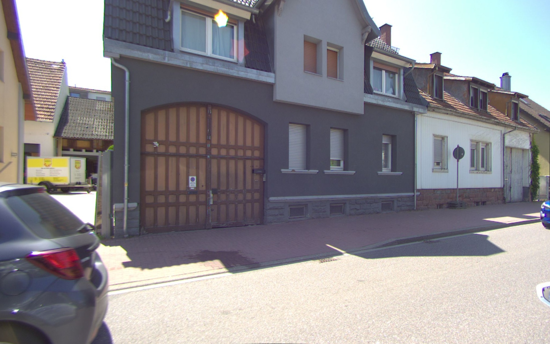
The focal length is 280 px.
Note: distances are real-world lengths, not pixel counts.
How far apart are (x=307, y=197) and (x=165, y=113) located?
513cm

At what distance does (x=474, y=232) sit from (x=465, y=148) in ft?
28.3

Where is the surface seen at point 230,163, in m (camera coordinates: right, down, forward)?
(-1.42, -0.30, 8.54)

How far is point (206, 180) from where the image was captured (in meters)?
8.13

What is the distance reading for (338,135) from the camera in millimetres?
10752

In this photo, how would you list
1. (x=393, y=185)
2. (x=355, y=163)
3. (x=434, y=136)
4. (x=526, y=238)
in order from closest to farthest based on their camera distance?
(x=526, y=238) < (x=355, y=163) < (x=393, y=185) < (x=434, y=136)

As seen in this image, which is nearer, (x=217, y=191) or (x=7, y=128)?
(x=217, y=191)

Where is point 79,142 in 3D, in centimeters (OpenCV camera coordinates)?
(-1447, -226, 2070)

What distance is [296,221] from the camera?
9113 mm

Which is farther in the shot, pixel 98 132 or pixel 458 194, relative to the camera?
pixel 98 132

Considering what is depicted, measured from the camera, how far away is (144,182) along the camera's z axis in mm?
7363

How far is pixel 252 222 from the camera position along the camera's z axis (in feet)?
29.1

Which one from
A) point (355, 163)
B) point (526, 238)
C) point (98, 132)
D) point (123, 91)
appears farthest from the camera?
point (98, 132)

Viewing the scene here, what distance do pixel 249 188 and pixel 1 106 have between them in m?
10.3

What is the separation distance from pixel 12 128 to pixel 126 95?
8.98 m

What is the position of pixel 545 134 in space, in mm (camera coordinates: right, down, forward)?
(19895, -2778, 20875)

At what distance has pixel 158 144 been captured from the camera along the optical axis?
7.52m

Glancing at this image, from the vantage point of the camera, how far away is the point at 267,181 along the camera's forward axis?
890 cm

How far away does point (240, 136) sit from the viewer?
28.6 feet

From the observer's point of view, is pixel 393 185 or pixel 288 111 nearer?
pixel 288 111

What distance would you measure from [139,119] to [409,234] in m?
7.60

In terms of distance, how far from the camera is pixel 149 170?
24.3 ft

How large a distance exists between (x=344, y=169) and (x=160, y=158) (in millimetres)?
6380
